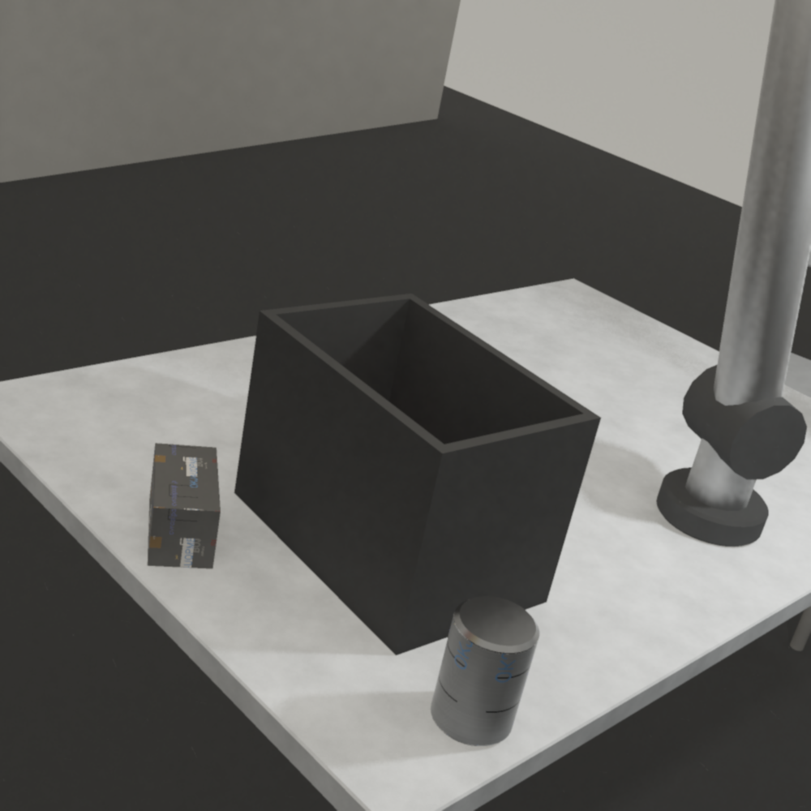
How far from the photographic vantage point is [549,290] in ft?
6.751

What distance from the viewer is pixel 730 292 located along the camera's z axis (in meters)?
1.294

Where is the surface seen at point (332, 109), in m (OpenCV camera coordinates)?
(-0.342, -1.382, 5.435)

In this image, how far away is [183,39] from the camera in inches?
177.34

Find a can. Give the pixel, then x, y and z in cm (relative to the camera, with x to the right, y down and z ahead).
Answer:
(484, 670), at (6.5, 21.8, 95.9)

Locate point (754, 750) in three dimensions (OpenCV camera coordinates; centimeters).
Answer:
(64.1, 63.3, 213.9)

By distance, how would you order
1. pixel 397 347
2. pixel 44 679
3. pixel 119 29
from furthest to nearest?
pixel 119 29
pixel 44 679
pixel 397 347

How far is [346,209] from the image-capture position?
4532 mm

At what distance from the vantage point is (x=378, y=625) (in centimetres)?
110.4

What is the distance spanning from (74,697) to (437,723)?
3.662 ft

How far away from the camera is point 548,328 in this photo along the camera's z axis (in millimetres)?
1895

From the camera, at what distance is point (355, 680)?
3.438 feet

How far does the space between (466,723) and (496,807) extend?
992 mm

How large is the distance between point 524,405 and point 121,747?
104.7 cm

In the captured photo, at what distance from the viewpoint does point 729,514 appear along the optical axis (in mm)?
1378

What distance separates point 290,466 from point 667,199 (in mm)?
4744

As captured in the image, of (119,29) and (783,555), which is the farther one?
(119,29)

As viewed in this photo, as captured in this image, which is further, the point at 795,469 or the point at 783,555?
the point at 795,469
